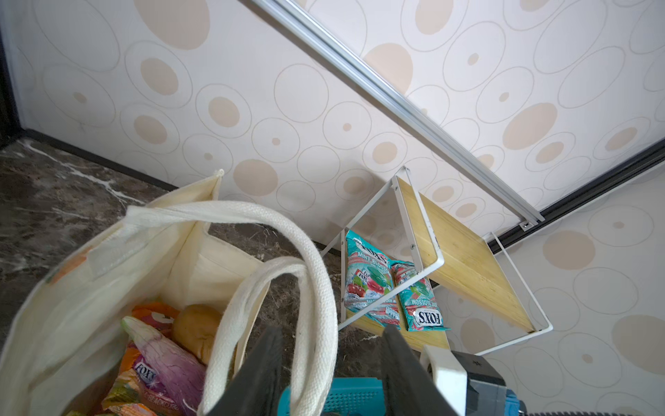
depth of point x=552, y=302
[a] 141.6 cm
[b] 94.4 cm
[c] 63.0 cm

c

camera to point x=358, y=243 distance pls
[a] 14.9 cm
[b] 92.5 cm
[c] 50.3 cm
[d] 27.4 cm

c

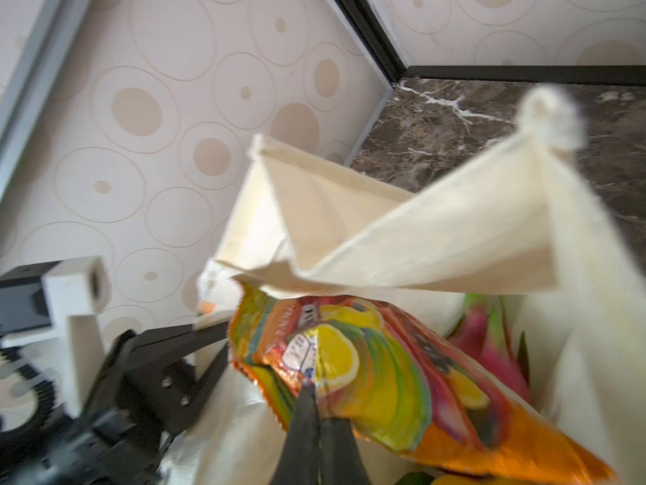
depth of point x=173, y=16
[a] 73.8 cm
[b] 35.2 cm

b

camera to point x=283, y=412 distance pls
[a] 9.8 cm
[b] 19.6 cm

a

